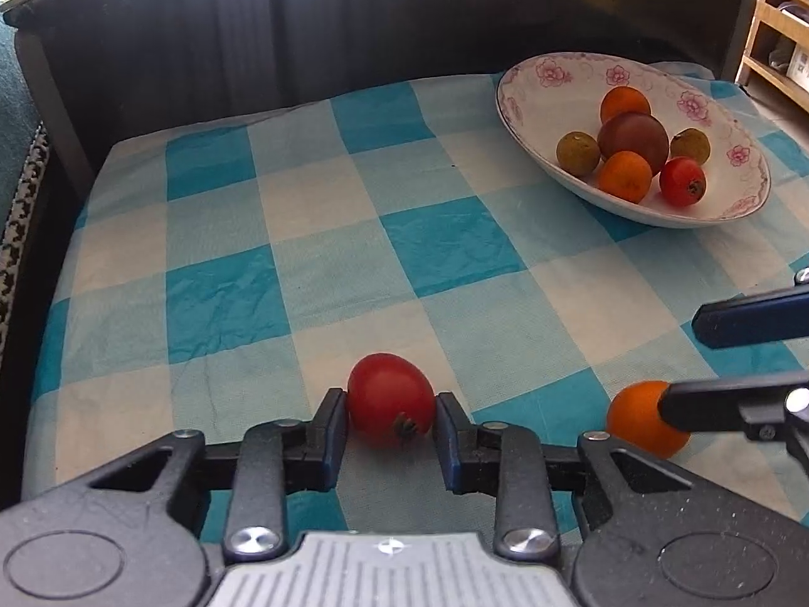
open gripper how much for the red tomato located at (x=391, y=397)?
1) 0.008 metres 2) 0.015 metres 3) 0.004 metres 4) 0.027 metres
4
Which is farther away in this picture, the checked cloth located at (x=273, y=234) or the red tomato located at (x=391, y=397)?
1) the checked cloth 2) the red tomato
1
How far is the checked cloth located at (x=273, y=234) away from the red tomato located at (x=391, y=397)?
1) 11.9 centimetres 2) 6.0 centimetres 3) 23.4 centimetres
1
